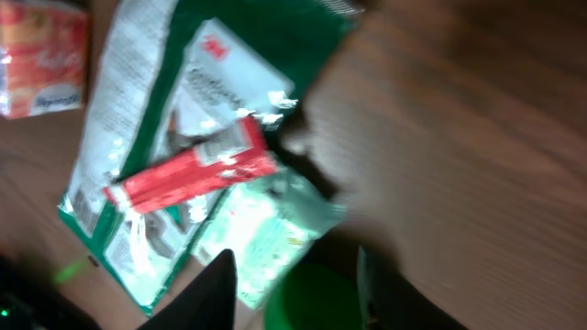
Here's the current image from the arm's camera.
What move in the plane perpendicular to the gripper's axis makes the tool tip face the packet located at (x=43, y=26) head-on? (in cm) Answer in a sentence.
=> Getting the TCP in line with the packet located at (x=43, y=26) takes 15.4 cm to the left and 7.3 cm up.
